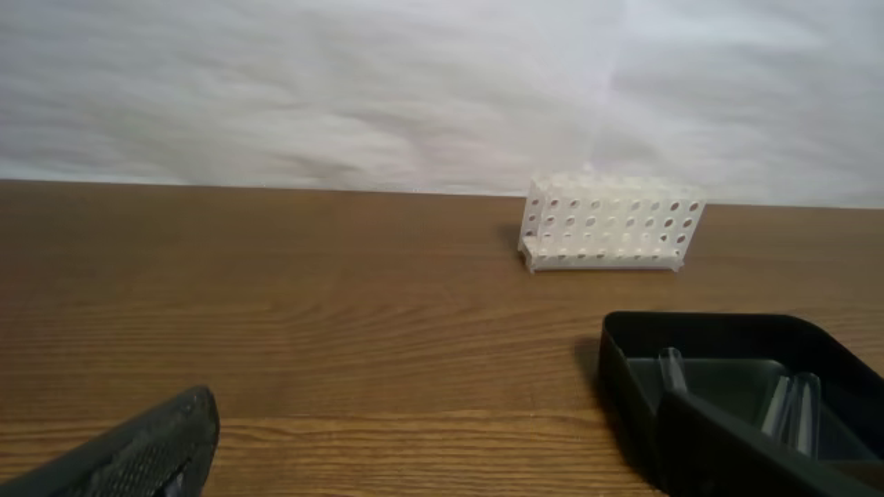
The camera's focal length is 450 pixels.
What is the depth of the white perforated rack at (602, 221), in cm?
47.8
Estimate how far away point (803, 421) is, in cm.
32.2
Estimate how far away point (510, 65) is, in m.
0.56
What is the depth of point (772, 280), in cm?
49.9
